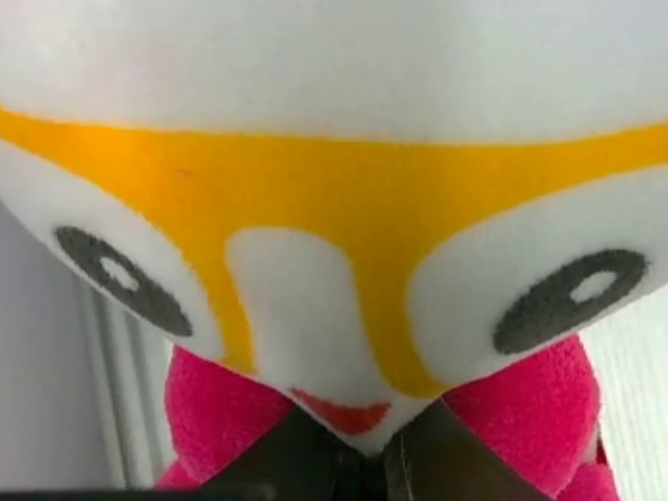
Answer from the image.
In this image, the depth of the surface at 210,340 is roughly 0.085m.
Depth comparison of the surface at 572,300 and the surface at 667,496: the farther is the surface at 667,496.
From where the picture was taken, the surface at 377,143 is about 0.067m away.
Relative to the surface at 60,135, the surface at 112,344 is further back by 0.404m.
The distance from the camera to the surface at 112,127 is 0.070m.
